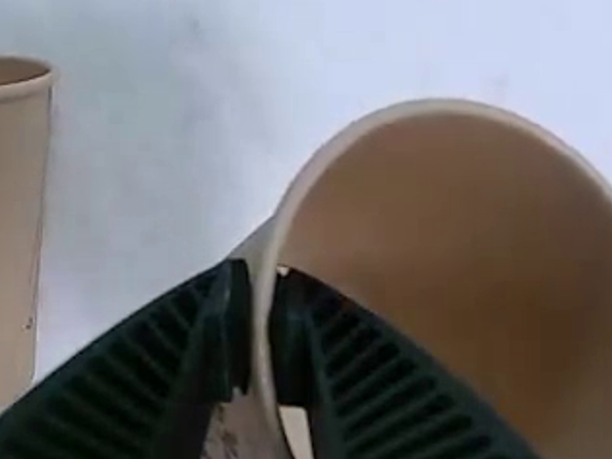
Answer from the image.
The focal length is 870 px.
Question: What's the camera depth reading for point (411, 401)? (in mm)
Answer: 106

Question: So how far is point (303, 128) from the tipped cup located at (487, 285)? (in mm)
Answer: 85

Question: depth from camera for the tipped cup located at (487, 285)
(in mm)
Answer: 202

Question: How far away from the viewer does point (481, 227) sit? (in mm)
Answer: 194

